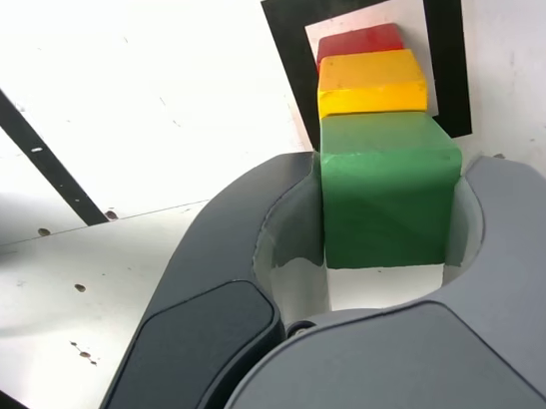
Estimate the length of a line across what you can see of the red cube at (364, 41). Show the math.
Actual size ≈ 4.3 cm
Edge pixels: (317, 52), (400, 34)
Size in pixels = sqrt((400 - 317)^2 + (52 - 34)^2) = 85 px
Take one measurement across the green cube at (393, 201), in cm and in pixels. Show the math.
Actual size ≈ 5.0 cm
Edge pixels: (389, 113), (396, 265)
Size in pixels = sqrt((396 - 389)^2 + (265 - 113)^2) = 152 px
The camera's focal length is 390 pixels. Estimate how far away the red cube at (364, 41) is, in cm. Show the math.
Distance = focal length * actual size / size in pixels = 390 * 4.3 / 85 = 19.7 cm
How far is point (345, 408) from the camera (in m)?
0.050
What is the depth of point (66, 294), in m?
0.354
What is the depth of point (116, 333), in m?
0.390
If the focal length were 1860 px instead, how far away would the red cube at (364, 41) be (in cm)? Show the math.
Distance = focal length * actual size / size in pixels = 1860 * 4.3 / 85 = 94.1 cm
